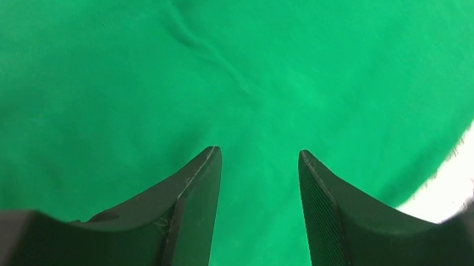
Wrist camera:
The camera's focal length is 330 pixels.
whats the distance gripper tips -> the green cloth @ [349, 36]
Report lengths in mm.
126 mm
